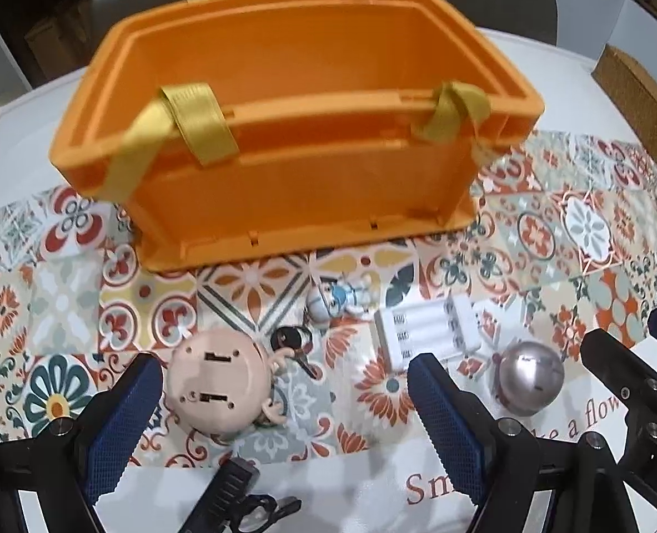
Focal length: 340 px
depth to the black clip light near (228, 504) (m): 0.170
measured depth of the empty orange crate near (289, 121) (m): 0.147
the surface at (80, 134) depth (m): 0.147
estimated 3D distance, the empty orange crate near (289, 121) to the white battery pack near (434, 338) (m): 0.182
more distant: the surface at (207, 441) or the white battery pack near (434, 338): white battery pack near (434, 338)
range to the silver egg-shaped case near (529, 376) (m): 0.215
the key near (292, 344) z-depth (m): 0.237
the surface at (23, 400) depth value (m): 0.198
